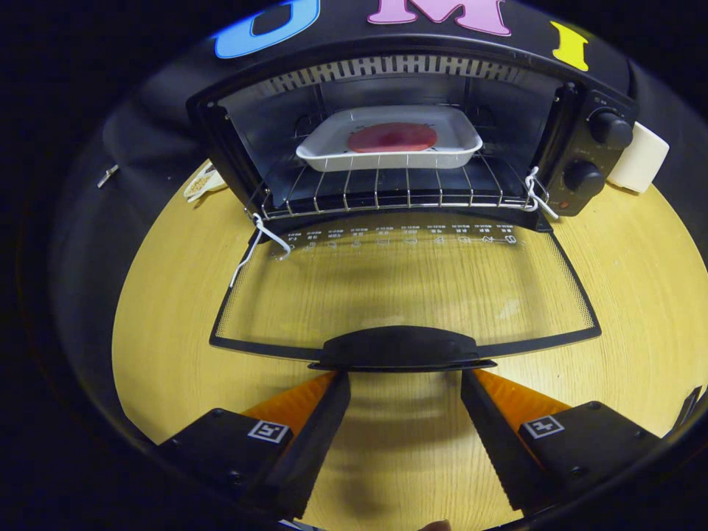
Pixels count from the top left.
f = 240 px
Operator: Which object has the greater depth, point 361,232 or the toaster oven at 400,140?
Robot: point 361,232
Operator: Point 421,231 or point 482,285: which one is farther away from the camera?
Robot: point 421,231
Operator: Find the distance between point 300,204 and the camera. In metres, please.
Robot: about 0.200 m
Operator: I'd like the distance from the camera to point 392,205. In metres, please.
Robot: about 0.188 m
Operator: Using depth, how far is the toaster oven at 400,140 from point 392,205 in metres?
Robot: about 0.071 m
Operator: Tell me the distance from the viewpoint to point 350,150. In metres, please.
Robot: about 0.186 m
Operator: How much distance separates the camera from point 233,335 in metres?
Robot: about 0.200 m
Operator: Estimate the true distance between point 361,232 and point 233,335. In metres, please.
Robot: about 0.168 m
